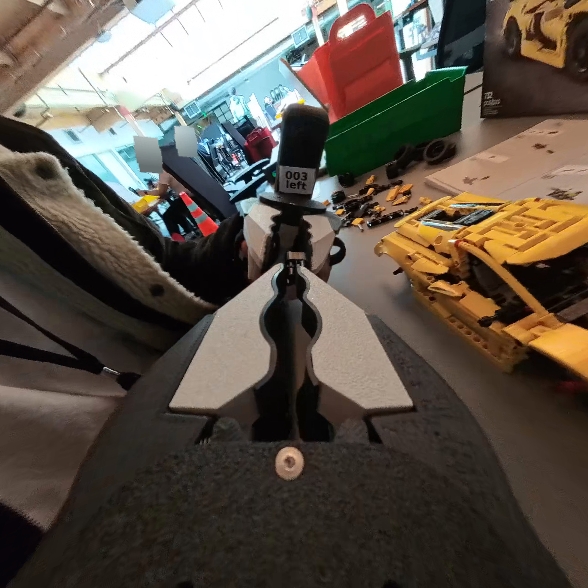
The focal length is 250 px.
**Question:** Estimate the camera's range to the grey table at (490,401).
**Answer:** Somewhere near 16.4 cm.

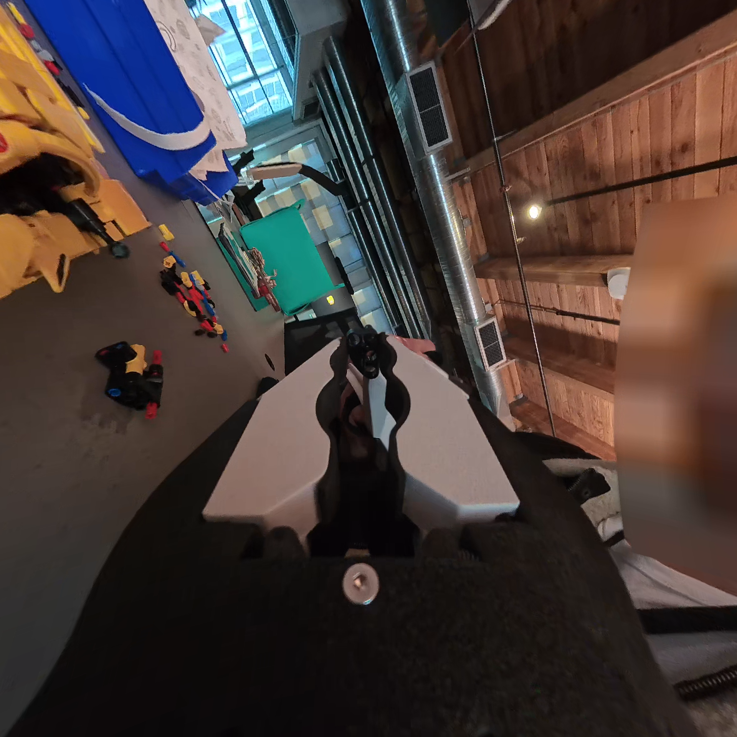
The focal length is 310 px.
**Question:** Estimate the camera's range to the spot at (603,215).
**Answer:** Somewhere near 268.6 cm.

